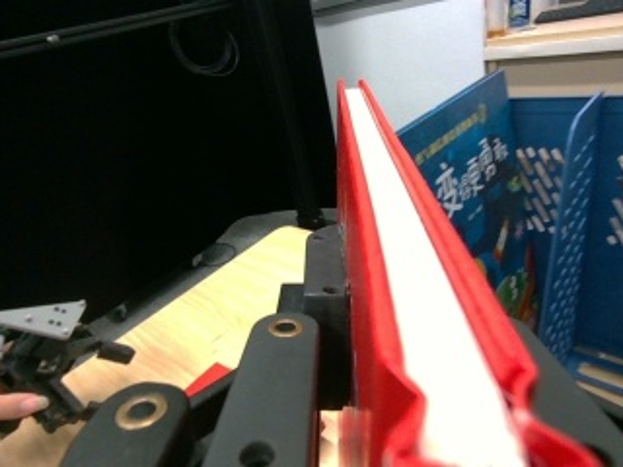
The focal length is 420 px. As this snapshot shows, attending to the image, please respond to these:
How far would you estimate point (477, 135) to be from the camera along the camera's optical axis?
1.067ft

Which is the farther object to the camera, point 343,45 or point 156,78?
point 343,45

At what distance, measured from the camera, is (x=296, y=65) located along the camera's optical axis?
5.330 feet

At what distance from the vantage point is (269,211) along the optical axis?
2.043 m

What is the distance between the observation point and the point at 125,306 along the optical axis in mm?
1731

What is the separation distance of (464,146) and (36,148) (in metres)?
1.389

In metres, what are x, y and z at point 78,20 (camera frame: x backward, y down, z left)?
(-1.292, -0.643, 0.700)

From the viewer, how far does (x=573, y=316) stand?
40.6 cm

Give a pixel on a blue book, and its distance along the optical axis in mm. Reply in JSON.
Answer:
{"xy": [472, 183], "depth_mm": 324}

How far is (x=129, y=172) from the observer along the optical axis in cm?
155.2

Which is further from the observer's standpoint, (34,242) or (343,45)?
(343,45)

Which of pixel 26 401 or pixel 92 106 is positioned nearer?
pixel 26 401

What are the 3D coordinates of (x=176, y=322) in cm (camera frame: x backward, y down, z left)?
(-65.7, 13.6, 20.7)

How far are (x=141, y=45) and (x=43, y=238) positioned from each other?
0.721 m

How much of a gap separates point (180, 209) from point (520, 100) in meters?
1.579

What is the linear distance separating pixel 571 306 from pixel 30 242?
149.3 cm

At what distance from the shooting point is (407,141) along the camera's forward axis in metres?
0.265

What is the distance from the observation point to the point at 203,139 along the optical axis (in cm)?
174.2
